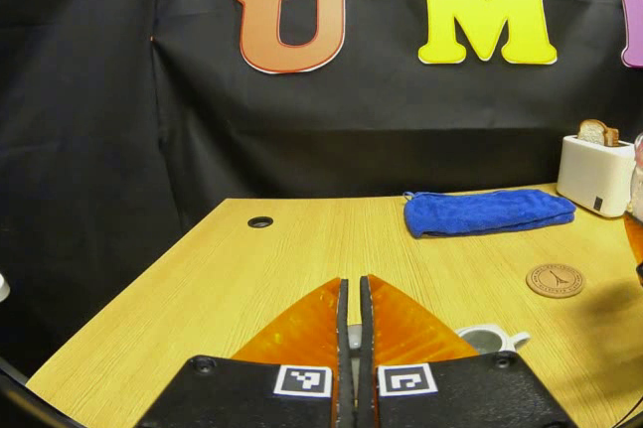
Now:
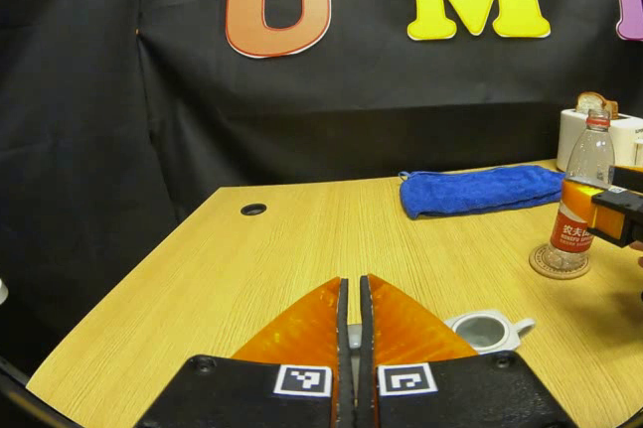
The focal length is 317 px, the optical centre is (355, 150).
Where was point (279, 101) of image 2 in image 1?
[290, 117]
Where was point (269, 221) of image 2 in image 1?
[276, 234]
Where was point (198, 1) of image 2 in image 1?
[213, 11]
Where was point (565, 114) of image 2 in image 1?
[568, 141]
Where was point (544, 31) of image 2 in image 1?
[550, 58]
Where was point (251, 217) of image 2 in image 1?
[258, 230]
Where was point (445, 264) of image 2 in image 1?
[446, 282]
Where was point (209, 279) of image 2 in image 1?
[217, 288]
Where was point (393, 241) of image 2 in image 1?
[397, 258]
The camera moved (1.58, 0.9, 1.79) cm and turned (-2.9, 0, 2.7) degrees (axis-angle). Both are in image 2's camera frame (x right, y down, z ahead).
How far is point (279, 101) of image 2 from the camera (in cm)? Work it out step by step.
In image 1: (290, 117)
Lens distortion: too large to triangulate
Depth: about 69.0 cm
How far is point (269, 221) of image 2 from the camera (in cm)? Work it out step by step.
In image 1: (276, 234)
Lens distortion: too large to triangulate
Depth: about 53.7 cm
